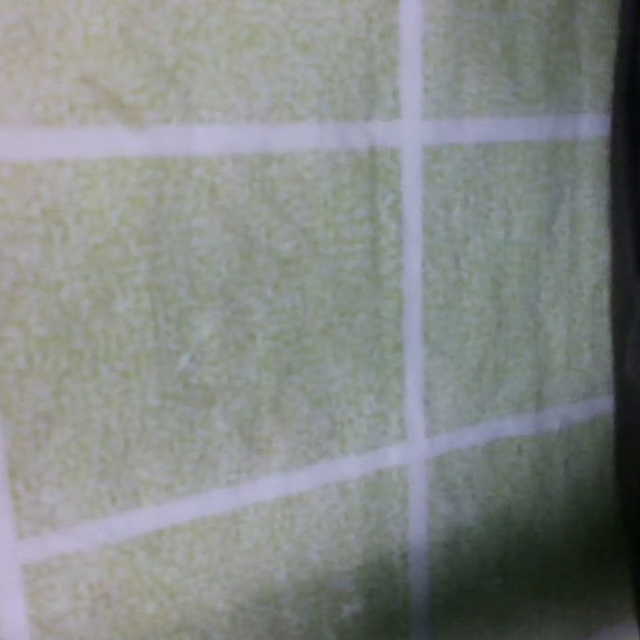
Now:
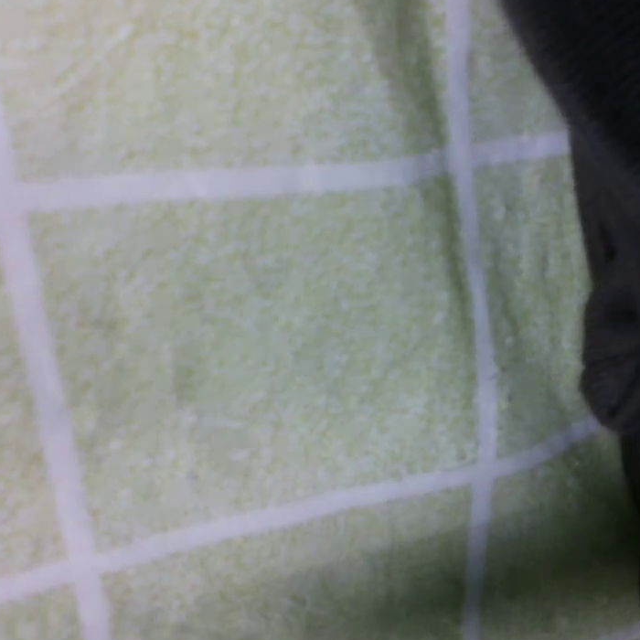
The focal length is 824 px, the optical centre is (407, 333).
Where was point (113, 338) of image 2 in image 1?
moved
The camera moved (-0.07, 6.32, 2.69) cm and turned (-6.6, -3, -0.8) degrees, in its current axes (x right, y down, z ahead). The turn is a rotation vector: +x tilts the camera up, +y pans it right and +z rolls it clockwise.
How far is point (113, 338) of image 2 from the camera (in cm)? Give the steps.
Same point in image 1: it moved, so can't triangulate
Estimated depth: about 8.2 cm
